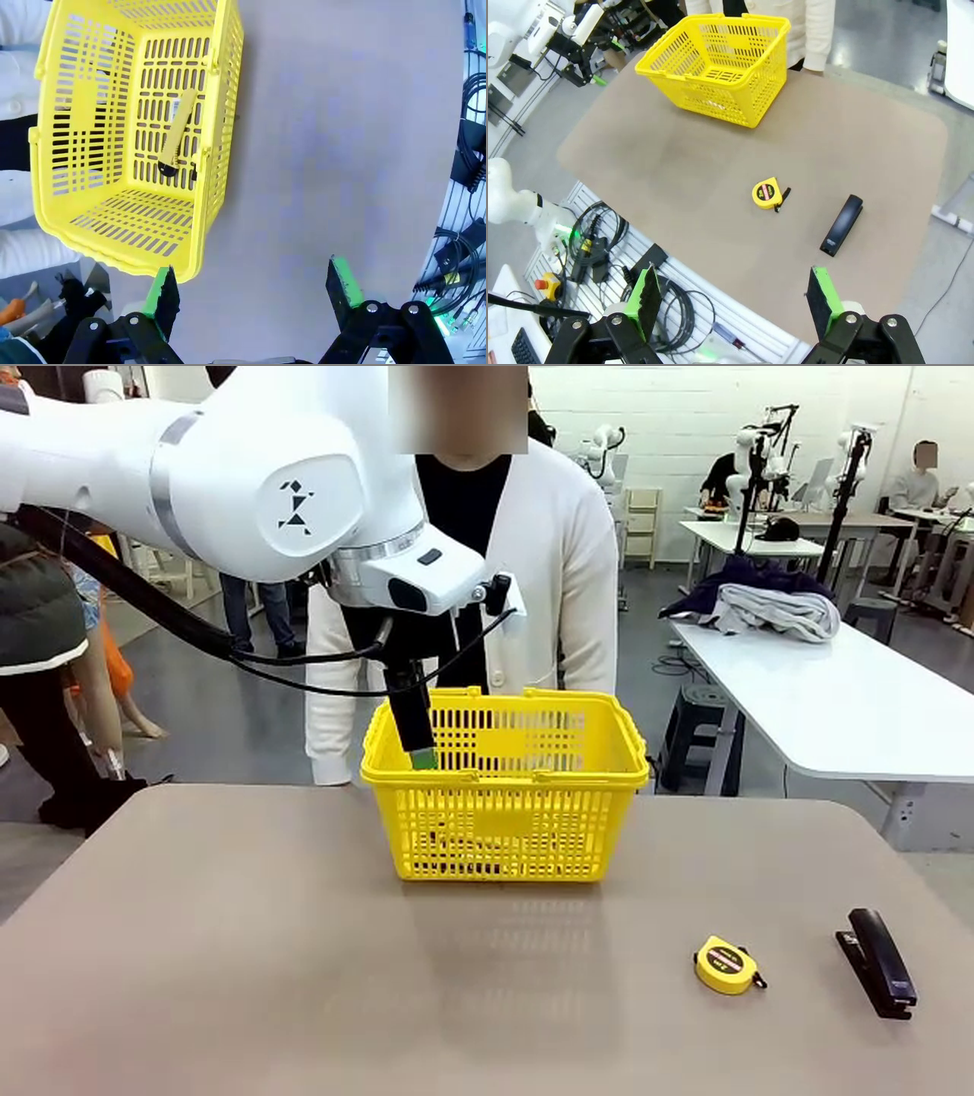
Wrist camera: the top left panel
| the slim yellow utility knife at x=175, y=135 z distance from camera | 422 millimetres |
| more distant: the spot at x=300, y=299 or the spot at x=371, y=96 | the spot at x=300, y=299 |
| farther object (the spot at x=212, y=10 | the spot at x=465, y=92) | the spot at x=465, y=92 |
